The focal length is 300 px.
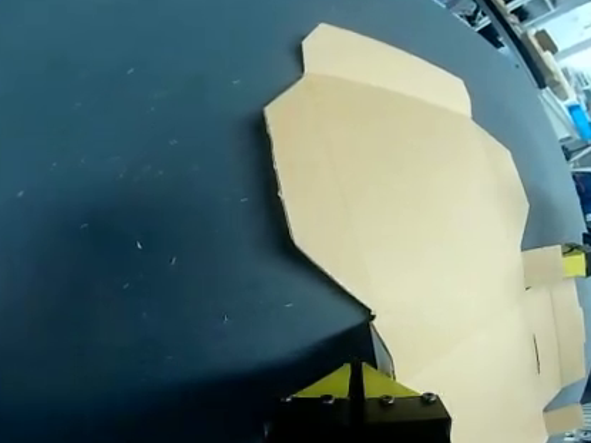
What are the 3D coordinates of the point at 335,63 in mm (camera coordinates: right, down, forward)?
(21, -103, 174)

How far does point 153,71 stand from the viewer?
0.124 meters

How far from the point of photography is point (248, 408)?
0.323 feet

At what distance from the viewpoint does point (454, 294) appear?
0.165 meters

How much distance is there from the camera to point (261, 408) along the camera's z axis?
3.94 inches

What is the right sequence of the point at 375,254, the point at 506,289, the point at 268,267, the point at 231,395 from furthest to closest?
the point at 506,289, the point at 375,254, the point at 268,267, the point at 231,395

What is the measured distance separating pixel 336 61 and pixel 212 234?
0.446 ft

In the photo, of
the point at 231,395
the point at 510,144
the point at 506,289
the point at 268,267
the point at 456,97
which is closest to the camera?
the point at 231,395

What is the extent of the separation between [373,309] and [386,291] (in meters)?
0.013

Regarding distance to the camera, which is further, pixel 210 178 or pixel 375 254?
pixel 375 254

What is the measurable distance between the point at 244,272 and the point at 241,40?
0.132 meters

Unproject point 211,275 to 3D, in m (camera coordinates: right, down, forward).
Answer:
(-0.033, 0.020, 0.110)

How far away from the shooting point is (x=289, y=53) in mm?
165

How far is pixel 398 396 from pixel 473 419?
0.137m

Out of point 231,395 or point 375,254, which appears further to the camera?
point 375,254

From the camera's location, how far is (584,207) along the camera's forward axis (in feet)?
7.784

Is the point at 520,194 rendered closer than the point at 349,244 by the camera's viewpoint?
No

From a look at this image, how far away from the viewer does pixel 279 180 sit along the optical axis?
122 mm

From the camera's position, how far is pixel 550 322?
0.222 meters

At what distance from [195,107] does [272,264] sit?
8.1 centimetres

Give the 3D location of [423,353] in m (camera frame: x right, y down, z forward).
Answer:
(0.068, 0.072, 0.140)

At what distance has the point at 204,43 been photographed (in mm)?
141

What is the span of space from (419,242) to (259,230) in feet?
0.310
